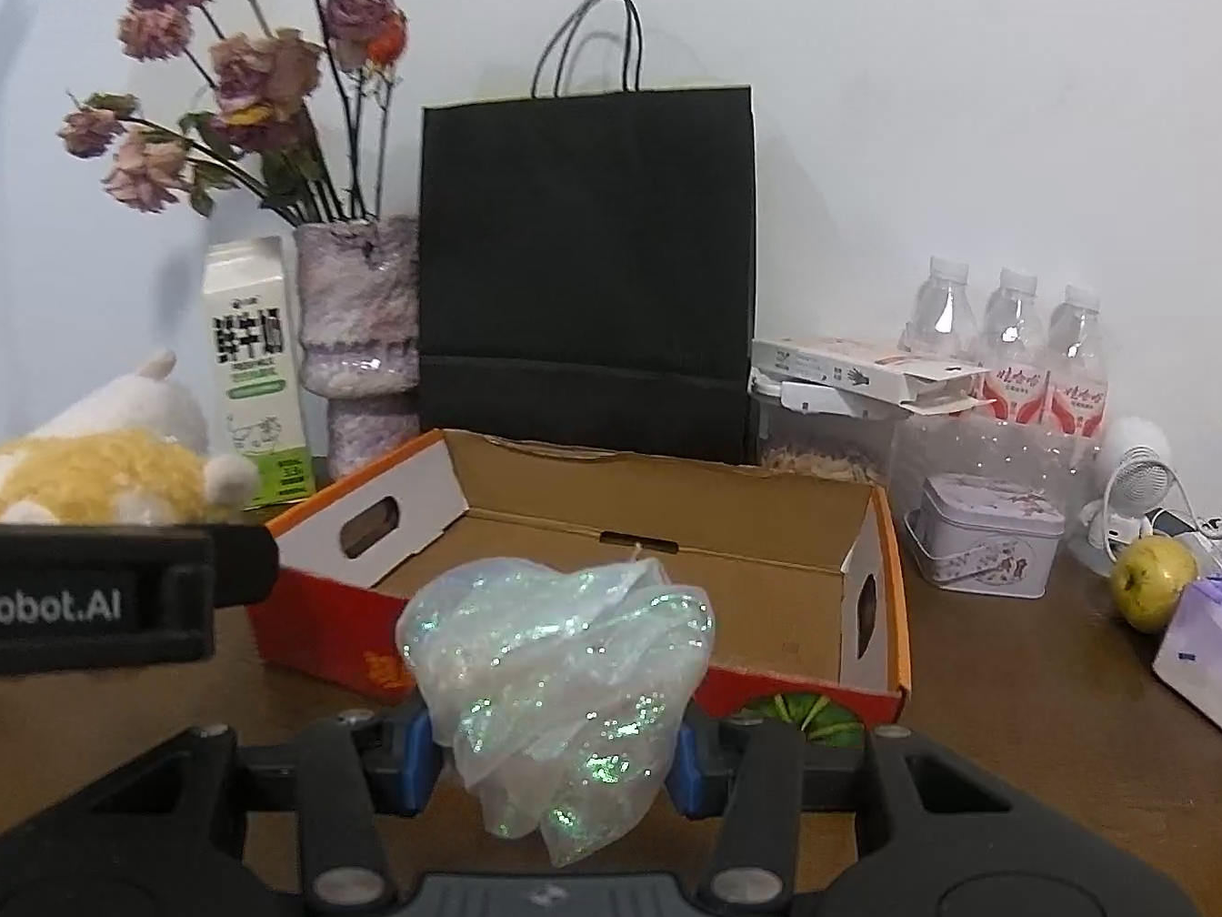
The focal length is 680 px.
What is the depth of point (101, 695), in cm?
31.9
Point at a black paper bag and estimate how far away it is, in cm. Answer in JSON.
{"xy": [586, 256], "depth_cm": 43.8}
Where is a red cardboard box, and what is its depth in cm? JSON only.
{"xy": [794, 559], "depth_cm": 44.3}
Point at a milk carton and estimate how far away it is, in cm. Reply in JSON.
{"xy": [248, 305], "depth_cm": 49.2}
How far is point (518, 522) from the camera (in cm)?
51.5
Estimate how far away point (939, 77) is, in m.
0.38
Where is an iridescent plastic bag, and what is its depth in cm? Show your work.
Position in the image: (556, 687)
Opposite edges: (440, 744), (713, 635)
Span in pixels = sqrt((713 - 440)^2 + (744 - 635)^2) = 294 px
Actual span ≈ 4.9 cm
Distance from the camera = focal length * actual span / span in pixels = 680 * 4.9 / 294 = 11.3 cm
